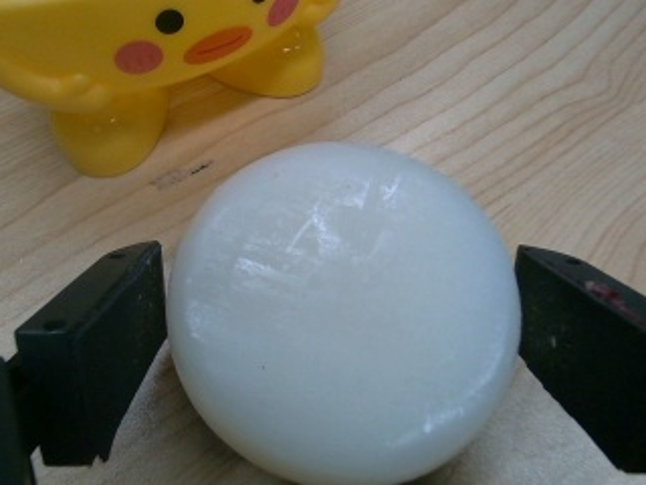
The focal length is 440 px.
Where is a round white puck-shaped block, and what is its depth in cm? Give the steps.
Position in the image: (344, 292)
Edges: (168, 314), (517, 314)
Span in the image = 517 − 168 = 349 px
Actual span ≈ 5.9 cm
Distance = focal length × actual span / span in the image = 440 × 5.9 / 349 = 7.4 cm
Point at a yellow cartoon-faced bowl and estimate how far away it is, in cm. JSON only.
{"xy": [89, 55], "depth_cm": 8.7}
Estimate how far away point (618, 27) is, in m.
0.164
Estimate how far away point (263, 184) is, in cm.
7.9
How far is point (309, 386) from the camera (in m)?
0.066
